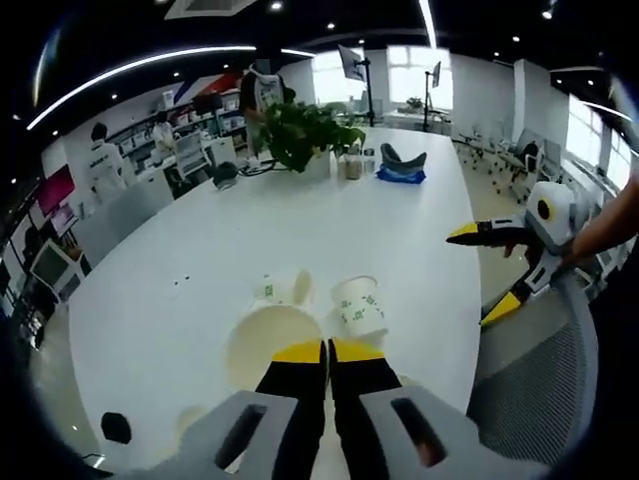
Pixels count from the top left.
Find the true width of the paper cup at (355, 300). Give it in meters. 0.057 m
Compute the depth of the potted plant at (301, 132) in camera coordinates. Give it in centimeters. 59.8 cm
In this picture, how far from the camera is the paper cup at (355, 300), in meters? 0.278 m
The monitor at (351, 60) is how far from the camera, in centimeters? 149.2 cm
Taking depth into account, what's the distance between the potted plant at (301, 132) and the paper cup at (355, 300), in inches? 21.2 in
